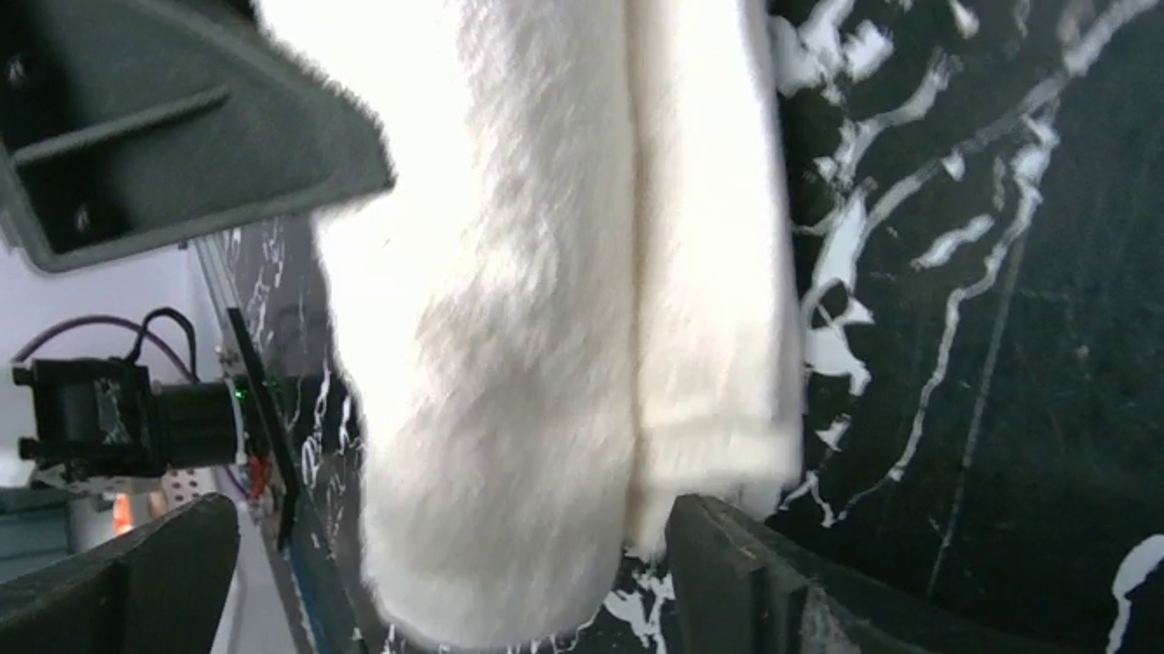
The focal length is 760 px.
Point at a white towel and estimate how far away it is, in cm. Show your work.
Position in the image: (721, 368)
Edge pixels: (639, 275), (793, 275)
Apparent size = 793 - 639 = 154 px
Real size ≈ 2.7 cm
Distance = focal length × real size / apparent size = 760 × 2.7 / 154 = 13.3 cm
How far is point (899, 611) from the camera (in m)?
0.085
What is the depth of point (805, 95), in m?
0.133
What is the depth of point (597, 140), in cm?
13.2
